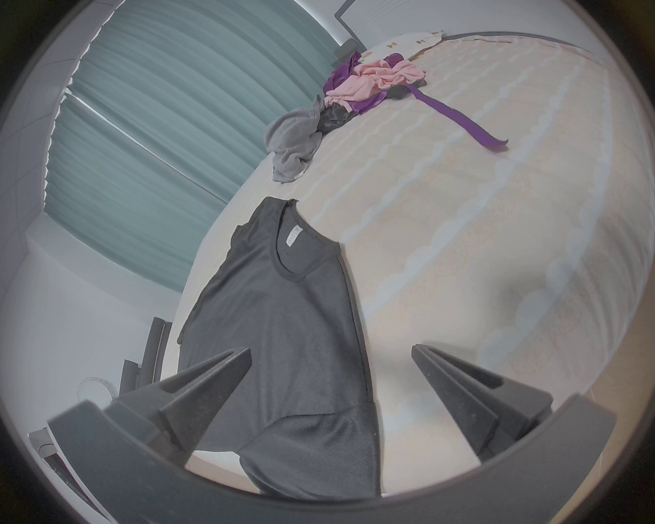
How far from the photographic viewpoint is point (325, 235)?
21.2 cm

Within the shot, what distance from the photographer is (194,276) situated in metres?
0.841

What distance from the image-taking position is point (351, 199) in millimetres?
212

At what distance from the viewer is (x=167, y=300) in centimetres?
200.7

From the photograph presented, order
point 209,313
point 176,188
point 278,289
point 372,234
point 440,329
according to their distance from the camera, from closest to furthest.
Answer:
point 440,329 < point 372,234 < point 278,289 < point 209,313 < point 176,188

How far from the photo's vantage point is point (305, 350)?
0.148 meters

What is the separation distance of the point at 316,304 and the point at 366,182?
158 mm

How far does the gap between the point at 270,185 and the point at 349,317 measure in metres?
0.507

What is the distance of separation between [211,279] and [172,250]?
205.1 centimetres

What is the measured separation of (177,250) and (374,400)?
2.509m

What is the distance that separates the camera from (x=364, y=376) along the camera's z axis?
0.106 m

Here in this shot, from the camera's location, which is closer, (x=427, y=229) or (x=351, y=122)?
(x=427, y=229)

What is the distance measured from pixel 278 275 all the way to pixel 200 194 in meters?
1.806

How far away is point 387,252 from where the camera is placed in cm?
14.6

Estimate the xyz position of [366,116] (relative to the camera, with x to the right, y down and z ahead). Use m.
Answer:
(0.088, -0.320, 0.317)

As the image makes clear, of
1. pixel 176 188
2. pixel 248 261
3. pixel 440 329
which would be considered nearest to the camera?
pixel 440 329

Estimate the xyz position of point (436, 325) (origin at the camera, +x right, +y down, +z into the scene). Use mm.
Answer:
(69, 40, 97)

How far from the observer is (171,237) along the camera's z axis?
63.87 inches

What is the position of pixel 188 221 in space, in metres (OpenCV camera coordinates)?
(-1.482, -0.438, 1.573)

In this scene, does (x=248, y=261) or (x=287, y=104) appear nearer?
(x=248, y=261)

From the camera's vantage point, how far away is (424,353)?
7.7 cm

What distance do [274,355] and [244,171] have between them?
171.0 cm

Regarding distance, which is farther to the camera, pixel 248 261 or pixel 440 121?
pixel 248 261
